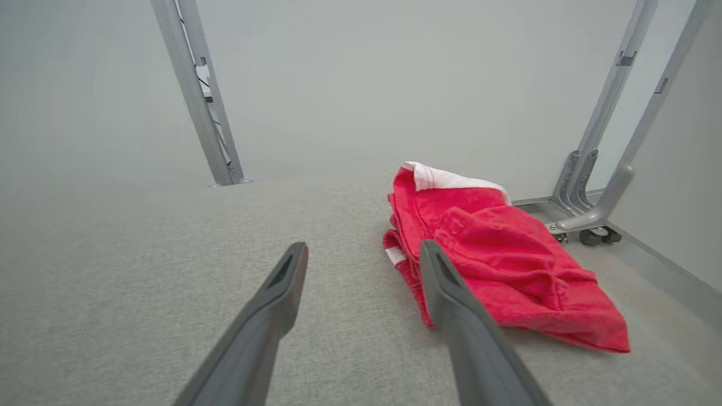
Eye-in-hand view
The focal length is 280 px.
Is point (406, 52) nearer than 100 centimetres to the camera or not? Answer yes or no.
yes
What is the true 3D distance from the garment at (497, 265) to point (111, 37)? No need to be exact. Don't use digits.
seventy-one centimetres
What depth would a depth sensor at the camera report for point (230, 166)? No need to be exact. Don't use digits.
sixty-seven centimetres
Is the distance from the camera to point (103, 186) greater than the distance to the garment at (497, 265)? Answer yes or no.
yes
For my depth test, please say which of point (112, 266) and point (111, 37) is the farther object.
point (111, 37)
